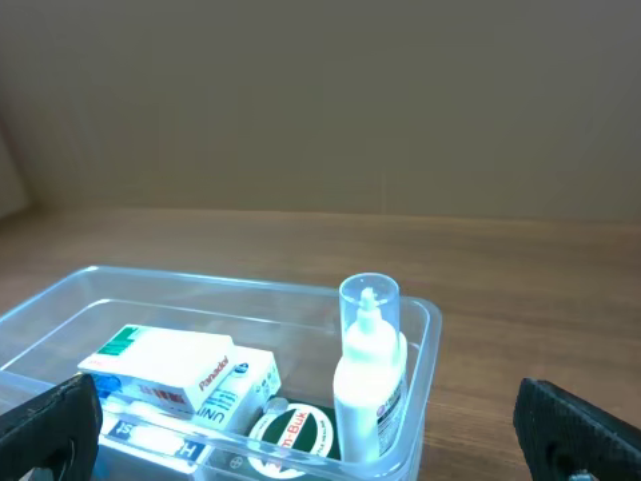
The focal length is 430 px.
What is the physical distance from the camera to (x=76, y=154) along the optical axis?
2.791ft

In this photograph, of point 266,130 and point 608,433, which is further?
point 266,130

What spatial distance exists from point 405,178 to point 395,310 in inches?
16.88

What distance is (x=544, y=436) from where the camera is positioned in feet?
0.279

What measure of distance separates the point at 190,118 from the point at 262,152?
138 mm

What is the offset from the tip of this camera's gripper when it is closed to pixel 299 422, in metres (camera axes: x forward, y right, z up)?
(0.183, -0.013, -0.082)

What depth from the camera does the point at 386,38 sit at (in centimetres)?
54.5

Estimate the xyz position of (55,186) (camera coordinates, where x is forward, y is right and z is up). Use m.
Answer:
(0.919, -0.568, 0.116)

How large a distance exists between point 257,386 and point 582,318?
29.8 cm

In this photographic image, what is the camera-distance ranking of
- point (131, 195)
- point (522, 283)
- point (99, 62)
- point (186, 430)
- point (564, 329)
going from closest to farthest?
point (186, 430)
point (564, 329)
point (522, 283)
point (99, 62)
point (131, 195)

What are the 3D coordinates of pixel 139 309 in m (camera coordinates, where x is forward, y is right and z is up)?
(0.393, -0.165, -0.063)

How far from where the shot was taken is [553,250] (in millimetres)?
507

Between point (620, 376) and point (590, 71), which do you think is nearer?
point (620, 376)

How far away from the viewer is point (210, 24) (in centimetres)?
62.2

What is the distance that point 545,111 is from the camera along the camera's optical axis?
20.48 inches

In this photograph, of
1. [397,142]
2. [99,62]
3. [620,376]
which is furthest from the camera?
[99,62]

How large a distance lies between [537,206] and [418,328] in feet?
1.301

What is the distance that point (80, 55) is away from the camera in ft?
2.397

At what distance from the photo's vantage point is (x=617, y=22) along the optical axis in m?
0.456

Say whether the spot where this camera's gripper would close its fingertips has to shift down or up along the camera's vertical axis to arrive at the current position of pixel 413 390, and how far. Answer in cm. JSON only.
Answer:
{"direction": "down", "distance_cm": 4.3}

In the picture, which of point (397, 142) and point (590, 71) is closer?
point (590, 71)

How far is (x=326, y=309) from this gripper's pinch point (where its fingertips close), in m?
0.227

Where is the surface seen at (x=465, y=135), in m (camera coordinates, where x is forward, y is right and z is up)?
(0.567, 0.190, 0.138)

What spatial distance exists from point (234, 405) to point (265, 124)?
474 millimetres

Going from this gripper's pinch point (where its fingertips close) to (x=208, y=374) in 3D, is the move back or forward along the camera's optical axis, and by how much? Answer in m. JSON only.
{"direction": "forward", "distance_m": 0.202}

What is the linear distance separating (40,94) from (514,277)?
87.3 cm

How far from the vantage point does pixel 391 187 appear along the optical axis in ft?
2.102
